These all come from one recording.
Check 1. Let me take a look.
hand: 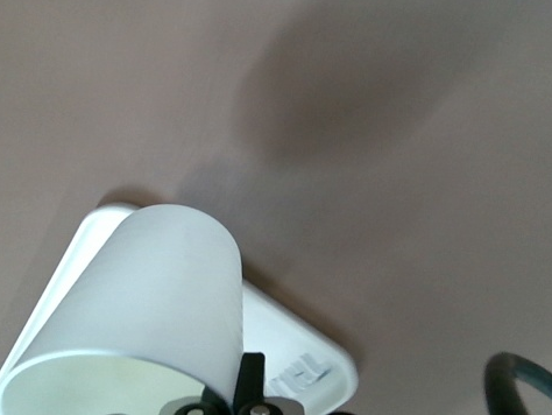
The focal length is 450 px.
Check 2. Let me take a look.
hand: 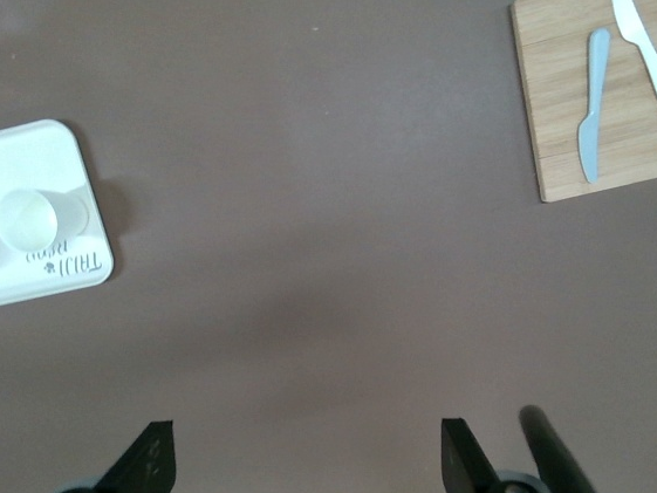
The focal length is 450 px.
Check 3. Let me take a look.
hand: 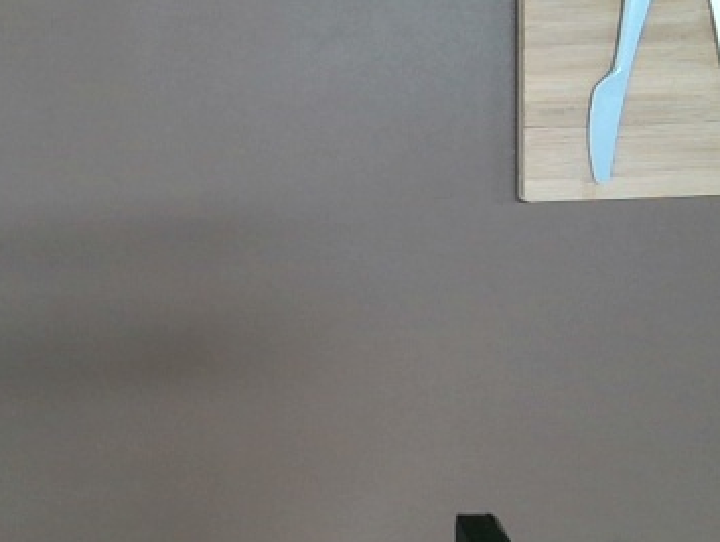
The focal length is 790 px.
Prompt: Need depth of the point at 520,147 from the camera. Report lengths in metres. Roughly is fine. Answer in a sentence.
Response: The depth is 0.60 m.

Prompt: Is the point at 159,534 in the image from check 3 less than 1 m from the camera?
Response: yes

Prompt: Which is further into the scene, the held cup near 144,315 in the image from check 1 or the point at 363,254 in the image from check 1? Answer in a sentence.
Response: My answer is the point at 363,254 in the image from check 1.

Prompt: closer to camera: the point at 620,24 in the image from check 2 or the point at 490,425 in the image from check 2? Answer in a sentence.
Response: The point at 620,24 in the image from check 2 is closest.

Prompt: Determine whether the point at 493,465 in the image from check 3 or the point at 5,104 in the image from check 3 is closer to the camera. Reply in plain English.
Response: Should be the point at 5,104 in the image from check 3.

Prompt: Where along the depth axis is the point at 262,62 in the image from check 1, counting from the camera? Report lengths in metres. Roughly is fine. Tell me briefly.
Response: Around 0.24 m.

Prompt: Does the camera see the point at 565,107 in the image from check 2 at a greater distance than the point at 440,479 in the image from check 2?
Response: no

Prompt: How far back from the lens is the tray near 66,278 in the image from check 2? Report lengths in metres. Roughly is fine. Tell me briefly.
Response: Roughly 0.63 m from the viewpoint.

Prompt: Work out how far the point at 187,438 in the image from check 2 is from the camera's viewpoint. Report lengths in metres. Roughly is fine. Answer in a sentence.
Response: The camera is 0.66 m from the point at 187,438 in the image from check 2.

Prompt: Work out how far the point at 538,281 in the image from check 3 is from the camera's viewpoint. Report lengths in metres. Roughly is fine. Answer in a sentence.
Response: It's about 0.63 m away.

